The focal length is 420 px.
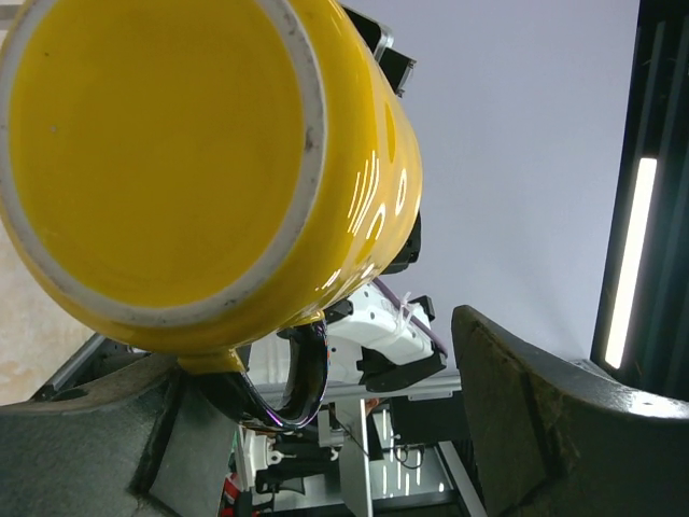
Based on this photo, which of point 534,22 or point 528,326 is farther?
point 528,326

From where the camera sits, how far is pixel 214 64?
74mm

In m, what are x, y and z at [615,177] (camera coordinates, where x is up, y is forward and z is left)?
(0.169, 0.857, -0.546)

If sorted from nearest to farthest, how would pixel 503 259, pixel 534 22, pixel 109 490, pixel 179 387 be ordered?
pixel 109 490, pixel 179 387, pixel 534 22, pixel 503 259

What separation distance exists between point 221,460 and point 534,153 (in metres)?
0.856

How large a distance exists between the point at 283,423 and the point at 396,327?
13.14 inches

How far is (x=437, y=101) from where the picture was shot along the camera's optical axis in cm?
77.3

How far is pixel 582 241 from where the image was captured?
35.20 inches

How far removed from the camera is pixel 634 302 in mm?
2304

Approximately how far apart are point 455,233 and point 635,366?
6.989 ft

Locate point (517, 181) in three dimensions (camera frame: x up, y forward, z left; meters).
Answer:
(0.156, 0.838, -0.335)

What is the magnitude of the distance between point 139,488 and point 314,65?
7.7 centimetres

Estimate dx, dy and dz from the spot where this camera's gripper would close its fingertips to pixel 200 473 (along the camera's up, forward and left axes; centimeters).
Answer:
(-3.1, -5.2, 3.6)

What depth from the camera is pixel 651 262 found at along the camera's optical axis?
219.3 centimetres

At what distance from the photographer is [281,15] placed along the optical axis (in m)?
0.067

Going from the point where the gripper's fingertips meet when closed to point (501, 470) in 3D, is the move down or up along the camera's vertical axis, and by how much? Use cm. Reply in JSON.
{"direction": "down", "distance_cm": 3.0}

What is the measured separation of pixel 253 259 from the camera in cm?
7.3

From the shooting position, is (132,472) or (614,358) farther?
(614,358)

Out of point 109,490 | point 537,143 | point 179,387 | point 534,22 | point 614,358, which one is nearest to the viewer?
point 109,490

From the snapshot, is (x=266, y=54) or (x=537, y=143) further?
(x=537, y=143)

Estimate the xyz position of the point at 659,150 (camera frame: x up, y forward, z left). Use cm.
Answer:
(56.1, 214.0, -159.3)

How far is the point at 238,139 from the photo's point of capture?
0.242 feet

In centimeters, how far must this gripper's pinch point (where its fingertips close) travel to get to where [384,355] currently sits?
36.9

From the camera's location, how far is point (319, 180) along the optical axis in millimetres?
68

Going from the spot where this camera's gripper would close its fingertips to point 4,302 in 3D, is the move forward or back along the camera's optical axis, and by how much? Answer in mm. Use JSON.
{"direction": "forward", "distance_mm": 234}

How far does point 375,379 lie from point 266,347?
14.7 cm

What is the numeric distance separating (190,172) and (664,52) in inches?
107.71
